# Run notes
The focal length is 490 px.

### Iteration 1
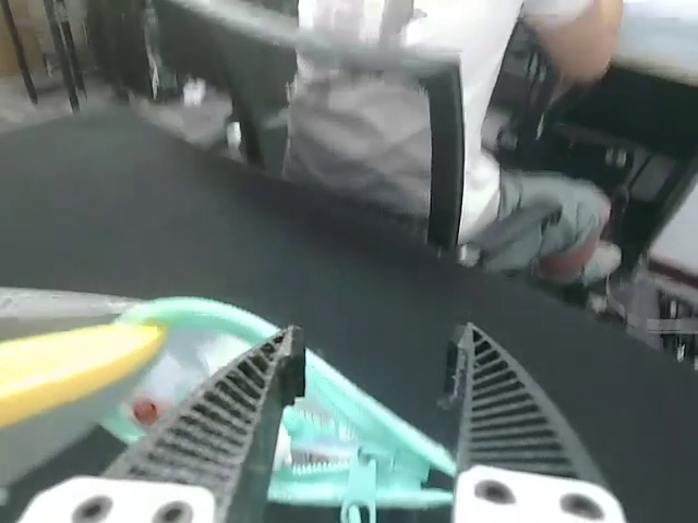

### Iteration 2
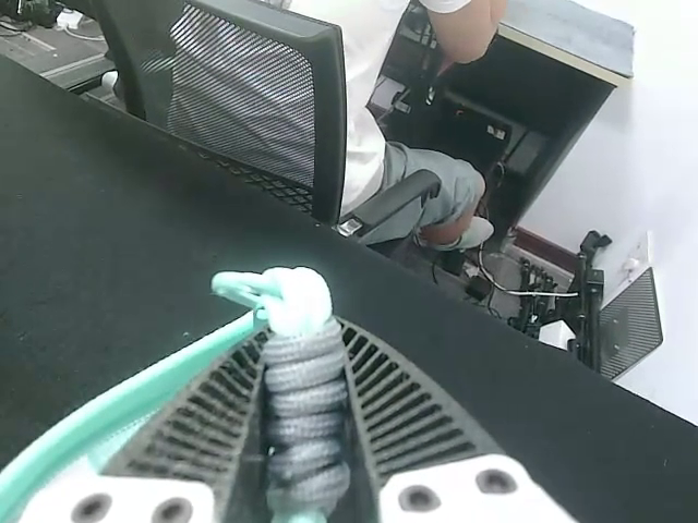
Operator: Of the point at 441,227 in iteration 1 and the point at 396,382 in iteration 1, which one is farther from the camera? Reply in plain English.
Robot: Looks like the point at 441,227 in iteration 1.
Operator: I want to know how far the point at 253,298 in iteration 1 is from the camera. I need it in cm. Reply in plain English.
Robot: It's 43.9 centimetres away.
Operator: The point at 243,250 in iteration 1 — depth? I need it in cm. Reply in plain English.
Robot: Roughly 48.4 centimetres.
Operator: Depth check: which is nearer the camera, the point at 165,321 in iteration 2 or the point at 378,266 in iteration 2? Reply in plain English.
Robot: That would be the point at 165,321 in iteration 2.
